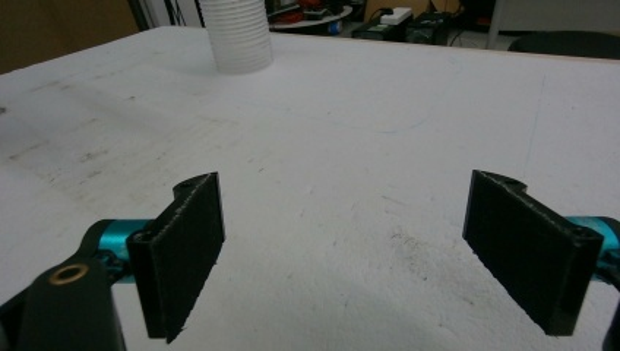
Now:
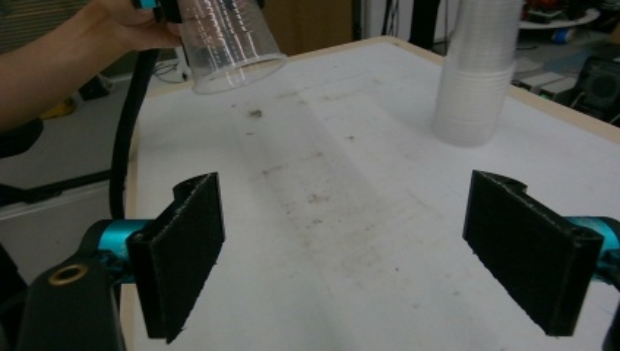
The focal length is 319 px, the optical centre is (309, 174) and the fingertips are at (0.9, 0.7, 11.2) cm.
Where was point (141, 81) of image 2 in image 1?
out of view
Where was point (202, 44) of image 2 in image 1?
out of view
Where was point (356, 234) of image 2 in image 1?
[146, 167]
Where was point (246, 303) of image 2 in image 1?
out of view
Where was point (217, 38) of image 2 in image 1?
out of view
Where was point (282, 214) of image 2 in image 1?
[43, 184]
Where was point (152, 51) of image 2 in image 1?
out of view
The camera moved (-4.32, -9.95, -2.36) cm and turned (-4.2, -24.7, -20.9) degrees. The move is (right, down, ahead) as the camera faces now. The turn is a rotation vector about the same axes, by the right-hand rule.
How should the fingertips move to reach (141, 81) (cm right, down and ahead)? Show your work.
Match in image 1: out of view, so can't triangulate
Estimated depth: about 29.8 cm
Right of the camera: about -15.9 cm
Down from the camera: about -8.8 cm
From the fingertips = (right, down, depth) - fingertips = (-15.9, -8.8, 29.8) - (0.9, 0.7, 11.2) = (-16.8, -9.5, 18.6) cm
Is that point where the fingertips would close? no
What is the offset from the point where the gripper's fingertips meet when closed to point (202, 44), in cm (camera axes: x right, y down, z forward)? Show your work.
Match in image 1: out of view, so can't triangulate
Estimated depth: about 18.9 cm
Right of the camera = (x - centre x) * depth / focal length = (202 - 309) * 18.9 / 319 = -6.3 cm
Down from the camera = (y - centre y) * depth / focal length = (44 - 174) * 18.9 / 319 = -7.7 cm
From the fingertips = (right, down, depth) - fingertips = (-6.3, -7.7, 18.9) - (0.9, 0.7, 11.2) = (-7.2, -8.4, 7.7) cm
Is that point where the fingertips would close? no
